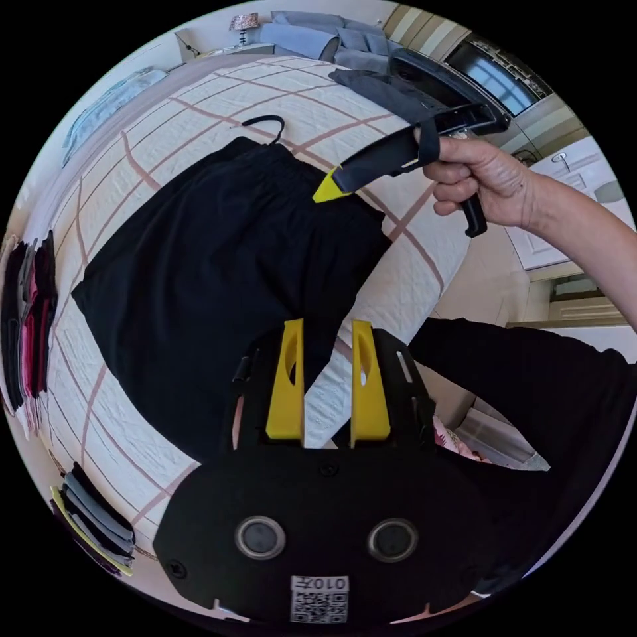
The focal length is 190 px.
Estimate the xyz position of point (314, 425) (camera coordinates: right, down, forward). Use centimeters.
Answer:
(-0.8, 12.5, 21.3)

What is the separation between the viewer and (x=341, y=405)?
218 millimetres

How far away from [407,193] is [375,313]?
0.727 ft

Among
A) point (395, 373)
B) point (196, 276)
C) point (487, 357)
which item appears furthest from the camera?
point (487, 357)

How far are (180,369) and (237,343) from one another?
78mm

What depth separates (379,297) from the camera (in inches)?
9.34

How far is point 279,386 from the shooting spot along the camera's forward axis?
0.257ft

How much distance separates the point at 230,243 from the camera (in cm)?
17.9

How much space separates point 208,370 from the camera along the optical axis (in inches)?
7.03

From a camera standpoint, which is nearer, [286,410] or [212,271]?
[286,410]

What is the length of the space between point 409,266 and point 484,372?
11.39 inches

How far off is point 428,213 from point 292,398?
0.353 metres

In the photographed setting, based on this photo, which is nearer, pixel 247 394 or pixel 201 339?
pixel 247 394

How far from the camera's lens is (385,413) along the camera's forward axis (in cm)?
6.8

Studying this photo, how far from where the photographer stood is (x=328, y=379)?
0.700 ft

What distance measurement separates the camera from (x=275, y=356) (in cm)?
9.3

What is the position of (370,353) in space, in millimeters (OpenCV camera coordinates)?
(26, 15, 94)

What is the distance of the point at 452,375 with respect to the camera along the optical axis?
397 mm

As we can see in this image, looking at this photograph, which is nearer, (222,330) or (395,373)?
(395,373)

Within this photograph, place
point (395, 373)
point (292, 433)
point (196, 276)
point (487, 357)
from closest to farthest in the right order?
1. point (292, 433)
2. point (395, 373)
3. point (196, 276)
4. point (487, 357)

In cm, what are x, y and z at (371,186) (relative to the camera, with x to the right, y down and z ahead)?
(7.9, -21.5, 23.5)

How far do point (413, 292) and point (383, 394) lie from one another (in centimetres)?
21.9

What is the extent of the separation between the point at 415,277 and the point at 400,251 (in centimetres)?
4.4
